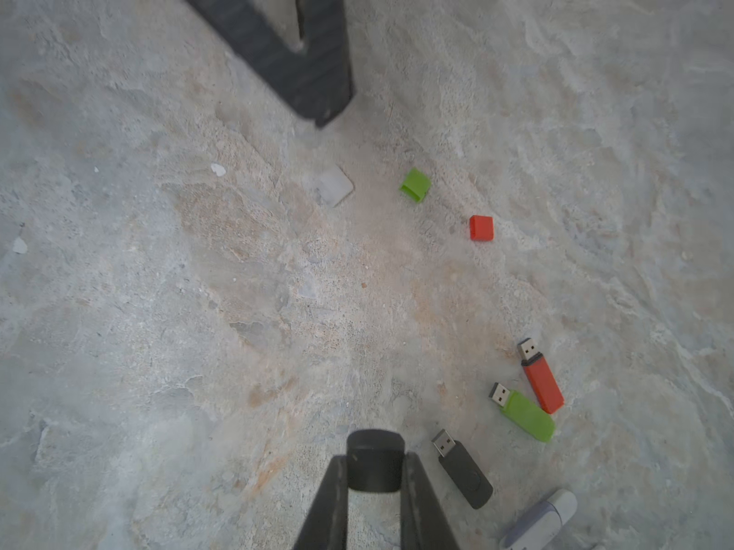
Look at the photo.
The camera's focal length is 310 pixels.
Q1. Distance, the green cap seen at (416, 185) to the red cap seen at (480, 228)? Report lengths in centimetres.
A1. Approximately 6cm.

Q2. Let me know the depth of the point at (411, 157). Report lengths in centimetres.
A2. Estimated at 25cm.

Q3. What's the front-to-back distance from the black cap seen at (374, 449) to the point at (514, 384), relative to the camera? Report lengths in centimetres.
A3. Roughly 14cm.

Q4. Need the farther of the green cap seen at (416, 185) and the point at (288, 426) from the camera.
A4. The more distant is the green cap seen at (416, 185).

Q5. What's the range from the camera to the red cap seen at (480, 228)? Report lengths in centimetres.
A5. 24cm, roughly.

